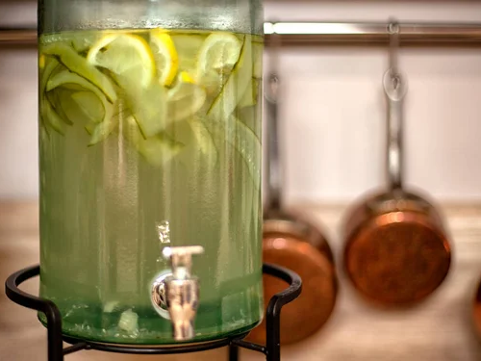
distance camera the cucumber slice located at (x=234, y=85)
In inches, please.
Looks like 34.2 inches.
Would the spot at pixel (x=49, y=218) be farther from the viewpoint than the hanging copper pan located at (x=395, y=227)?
no
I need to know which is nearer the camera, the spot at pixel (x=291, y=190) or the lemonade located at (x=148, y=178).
I'd say the lemonade located at (x=148, y=178).
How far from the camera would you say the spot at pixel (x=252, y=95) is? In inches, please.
35.3 inches, roughly.
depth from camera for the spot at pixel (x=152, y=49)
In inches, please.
The depth is 32.7 inches.
